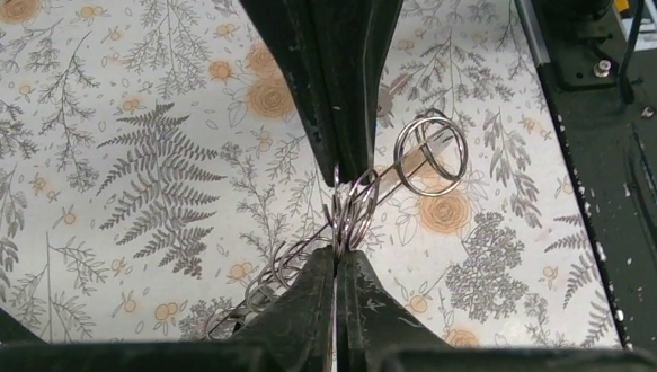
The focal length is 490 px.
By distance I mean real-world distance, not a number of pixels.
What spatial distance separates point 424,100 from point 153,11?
26.6cm

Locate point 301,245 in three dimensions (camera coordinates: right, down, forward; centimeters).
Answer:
(-2.0, 4.5, 36.5)

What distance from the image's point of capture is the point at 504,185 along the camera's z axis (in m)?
0.38

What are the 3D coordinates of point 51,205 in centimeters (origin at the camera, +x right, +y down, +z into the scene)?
(-21.6, 1.6, 38.5)

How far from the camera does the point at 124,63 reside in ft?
1.44

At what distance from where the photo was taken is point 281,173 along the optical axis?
392 mm

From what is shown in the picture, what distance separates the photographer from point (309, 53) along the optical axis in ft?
0.35

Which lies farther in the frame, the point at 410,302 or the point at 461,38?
the point at 461,38

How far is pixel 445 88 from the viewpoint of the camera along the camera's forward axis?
16.60 inches

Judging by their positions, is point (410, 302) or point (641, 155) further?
point (641, 155)

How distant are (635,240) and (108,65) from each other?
0.46m

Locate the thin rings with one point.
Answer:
(354, 212)

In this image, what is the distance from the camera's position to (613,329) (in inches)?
13.19

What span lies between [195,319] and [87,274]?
3.54 inches

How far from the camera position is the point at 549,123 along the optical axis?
405 millimetres

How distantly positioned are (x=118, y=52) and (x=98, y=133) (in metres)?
0.08

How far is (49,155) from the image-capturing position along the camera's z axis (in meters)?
0.40

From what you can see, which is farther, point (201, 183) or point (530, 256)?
point (201, 183)
